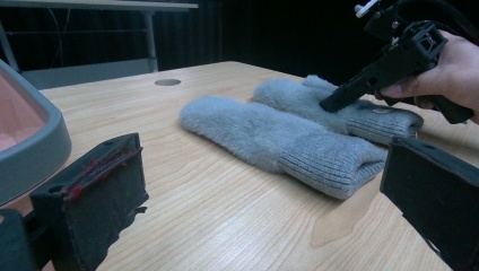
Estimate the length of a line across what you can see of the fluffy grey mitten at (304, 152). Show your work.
Real span ≈ 21.4 cm
Edges: (182, 108), (372, 176)
Apparent span = sqrt((372 - 182)^2 + (176 - 108)^2) = 202 px
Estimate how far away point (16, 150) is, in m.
0.09
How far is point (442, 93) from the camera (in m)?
0.25
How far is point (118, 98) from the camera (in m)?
0.39
